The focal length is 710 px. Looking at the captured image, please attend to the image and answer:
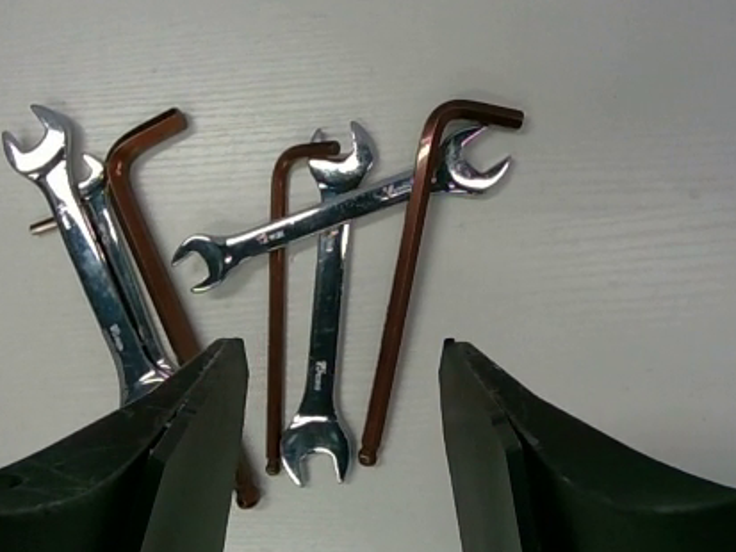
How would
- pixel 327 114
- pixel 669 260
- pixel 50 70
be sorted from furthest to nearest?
pixel 50 70, pixel 327 114, pixel 669 260

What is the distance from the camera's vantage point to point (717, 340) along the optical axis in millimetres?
282

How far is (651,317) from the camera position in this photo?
0.285 meters

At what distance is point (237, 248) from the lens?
11.98 inches

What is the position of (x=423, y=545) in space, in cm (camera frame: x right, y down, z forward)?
(2.3, 11.4, 29.9)

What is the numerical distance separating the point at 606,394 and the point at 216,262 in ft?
0.563

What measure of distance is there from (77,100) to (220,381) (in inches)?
9.89

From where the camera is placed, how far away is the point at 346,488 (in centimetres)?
30.4

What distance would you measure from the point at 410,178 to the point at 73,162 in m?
0.159

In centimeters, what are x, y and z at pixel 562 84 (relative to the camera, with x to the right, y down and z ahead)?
(8.0, -7.9, 29.0)

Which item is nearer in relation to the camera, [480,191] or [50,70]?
[480,191]

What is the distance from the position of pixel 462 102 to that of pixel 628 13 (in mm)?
77

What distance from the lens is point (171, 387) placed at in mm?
111

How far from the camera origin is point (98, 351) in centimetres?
32.1

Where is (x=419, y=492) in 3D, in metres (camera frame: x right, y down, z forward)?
(0.021, 0.091, 0.299)

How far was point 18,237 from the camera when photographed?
32.7cm

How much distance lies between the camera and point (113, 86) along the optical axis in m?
0.320

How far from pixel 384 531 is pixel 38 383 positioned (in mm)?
174

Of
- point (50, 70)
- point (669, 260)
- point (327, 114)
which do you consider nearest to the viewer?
point (669, 260)

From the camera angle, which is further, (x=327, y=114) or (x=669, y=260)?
(x=327, y=114)

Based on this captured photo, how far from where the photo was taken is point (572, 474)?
76 mm

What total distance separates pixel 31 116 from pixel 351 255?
17.0cm

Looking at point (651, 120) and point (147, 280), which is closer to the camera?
point (651, 120)
